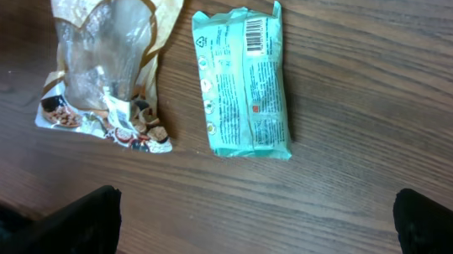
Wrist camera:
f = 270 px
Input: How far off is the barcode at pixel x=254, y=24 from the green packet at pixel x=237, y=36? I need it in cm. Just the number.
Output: 1.6
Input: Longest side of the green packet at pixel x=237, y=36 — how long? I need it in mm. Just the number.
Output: 126
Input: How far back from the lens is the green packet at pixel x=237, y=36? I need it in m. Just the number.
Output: 0.213
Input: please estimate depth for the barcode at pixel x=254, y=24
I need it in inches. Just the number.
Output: 8.2
